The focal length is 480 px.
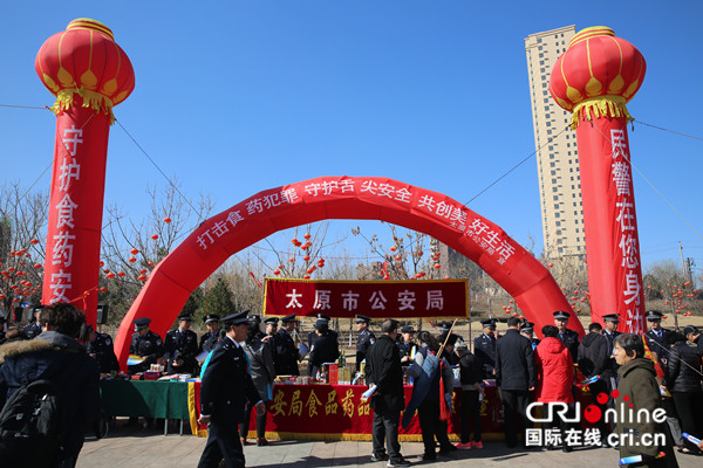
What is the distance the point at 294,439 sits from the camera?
6164 millimetres

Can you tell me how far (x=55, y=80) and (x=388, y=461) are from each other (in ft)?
28.9

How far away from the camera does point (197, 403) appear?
20.6ft

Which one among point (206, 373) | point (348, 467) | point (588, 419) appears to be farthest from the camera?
point (588, 419)

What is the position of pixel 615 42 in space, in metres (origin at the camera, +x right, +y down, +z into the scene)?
(4.88, -3.54, 8.84)

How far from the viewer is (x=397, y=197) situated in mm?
8758

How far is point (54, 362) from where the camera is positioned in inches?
111

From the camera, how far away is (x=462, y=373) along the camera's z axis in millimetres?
5828

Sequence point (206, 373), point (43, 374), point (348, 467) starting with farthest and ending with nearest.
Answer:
point (348, 467) → point (206, 373) → point (43, 374)

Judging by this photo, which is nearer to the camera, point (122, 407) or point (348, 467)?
point (348, 467)

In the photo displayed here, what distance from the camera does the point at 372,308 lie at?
28.9ft

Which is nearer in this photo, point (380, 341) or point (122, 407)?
point (380, 341)

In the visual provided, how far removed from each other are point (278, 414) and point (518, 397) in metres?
3.05

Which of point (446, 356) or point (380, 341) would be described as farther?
point (446, 356)

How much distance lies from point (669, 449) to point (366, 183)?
6.56 m

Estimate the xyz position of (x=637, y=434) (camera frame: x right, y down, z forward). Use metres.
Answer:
(1.77, 1.25, 2.97)

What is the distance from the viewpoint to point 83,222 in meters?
8.79

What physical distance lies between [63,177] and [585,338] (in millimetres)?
9125

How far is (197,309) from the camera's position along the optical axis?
916 inches

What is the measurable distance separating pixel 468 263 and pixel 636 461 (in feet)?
121

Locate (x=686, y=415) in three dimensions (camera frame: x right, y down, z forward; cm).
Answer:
(395, 215, 566)

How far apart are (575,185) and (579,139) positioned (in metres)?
77.5

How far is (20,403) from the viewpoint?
2.71m
